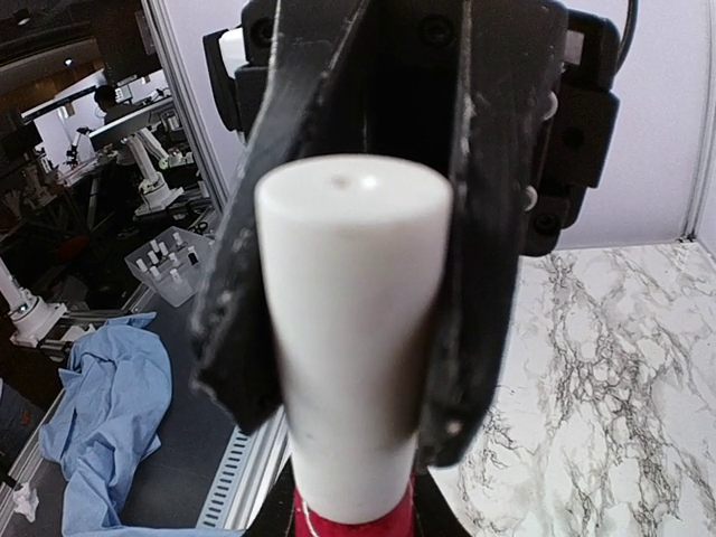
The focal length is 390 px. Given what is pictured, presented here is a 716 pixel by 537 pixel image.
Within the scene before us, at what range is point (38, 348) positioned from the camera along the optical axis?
727mm

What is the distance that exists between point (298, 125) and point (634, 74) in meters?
0.758

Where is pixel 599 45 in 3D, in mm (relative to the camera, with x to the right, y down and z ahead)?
(65, -57, 75)

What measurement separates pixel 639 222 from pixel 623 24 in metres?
0.401

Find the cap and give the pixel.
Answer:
(352,336)

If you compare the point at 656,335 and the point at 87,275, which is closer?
the point at 656,335

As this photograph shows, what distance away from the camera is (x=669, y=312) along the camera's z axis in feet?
1.527

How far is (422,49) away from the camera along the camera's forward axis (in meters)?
0.078

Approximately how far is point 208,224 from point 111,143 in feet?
1.244

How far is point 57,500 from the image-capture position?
40.6 cm

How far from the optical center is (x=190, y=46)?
0.618 m

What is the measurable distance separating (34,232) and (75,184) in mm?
623

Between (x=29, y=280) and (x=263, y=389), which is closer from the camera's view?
(x=263, y=389)

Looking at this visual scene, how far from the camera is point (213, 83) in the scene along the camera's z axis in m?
0.371

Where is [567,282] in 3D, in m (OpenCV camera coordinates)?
(0.374, 0.029, 0.587)

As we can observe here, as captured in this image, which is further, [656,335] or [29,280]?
[29,280]

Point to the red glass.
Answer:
[352, 524]

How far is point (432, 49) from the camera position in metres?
0.077

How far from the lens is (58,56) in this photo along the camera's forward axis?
3.344 meters
